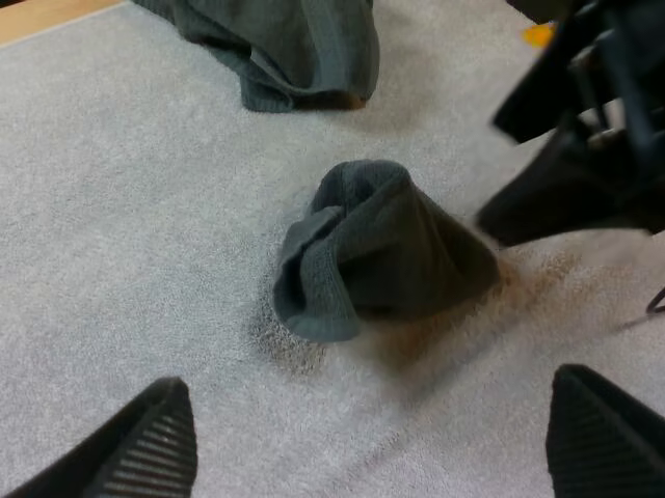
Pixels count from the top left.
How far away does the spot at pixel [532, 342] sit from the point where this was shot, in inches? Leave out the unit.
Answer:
19.0
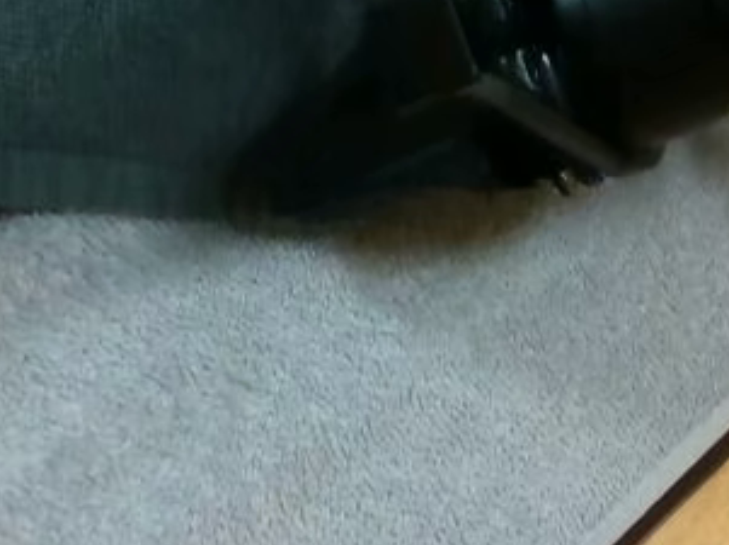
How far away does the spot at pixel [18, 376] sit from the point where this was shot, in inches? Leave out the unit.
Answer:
13.8
